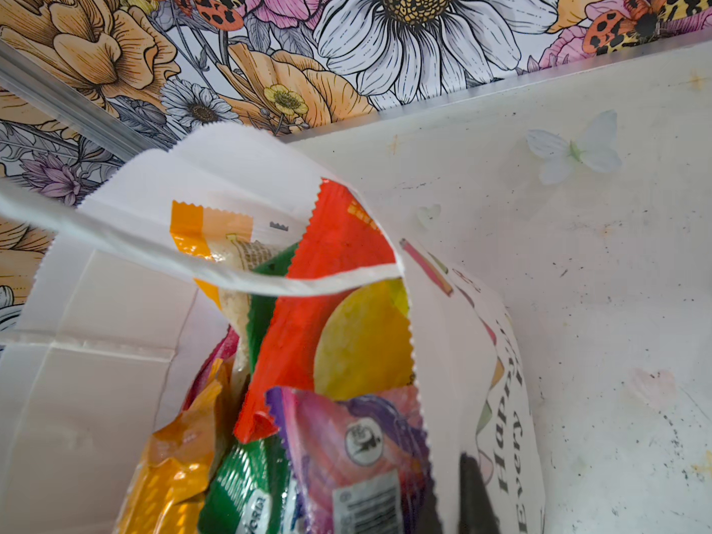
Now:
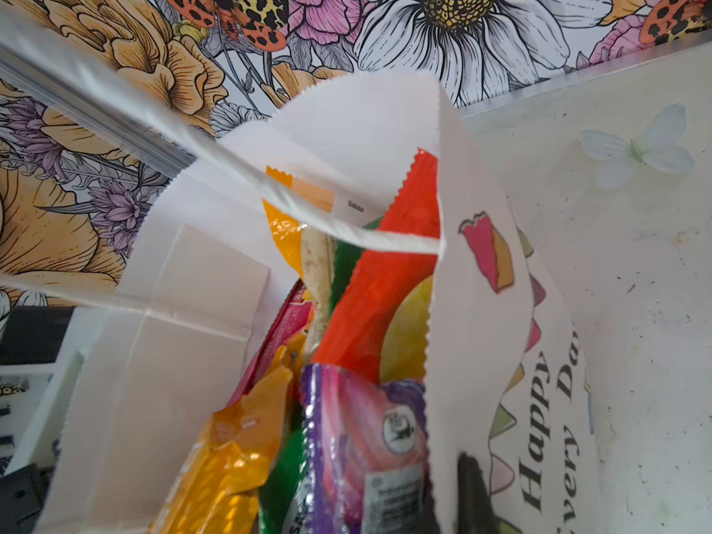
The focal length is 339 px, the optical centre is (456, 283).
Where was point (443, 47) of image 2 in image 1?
[402, 41]
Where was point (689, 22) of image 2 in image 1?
[624, 37]
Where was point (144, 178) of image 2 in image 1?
[85, 153]
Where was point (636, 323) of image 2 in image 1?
[566, 304]
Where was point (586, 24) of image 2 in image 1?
[534, 30]
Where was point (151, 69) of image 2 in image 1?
[94, 38]
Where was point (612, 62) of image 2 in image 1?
[559, 68]
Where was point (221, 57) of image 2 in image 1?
[173, 32]
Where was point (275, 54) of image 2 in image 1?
[232, 34]
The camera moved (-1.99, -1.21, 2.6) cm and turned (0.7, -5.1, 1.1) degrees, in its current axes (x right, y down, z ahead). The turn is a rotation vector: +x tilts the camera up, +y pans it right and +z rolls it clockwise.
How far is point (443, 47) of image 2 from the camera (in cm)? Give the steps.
In image 1: (402, 41)
Lens distortion: small, but non-square pixels can throw off triangulation
Depth: about 43.7 cm
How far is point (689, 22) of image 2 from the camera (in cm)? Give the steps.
In image 1: (624, 37)
Lens distortion: small, but non-square pixels can throw off triangulation
Depth: about 39.2 cm
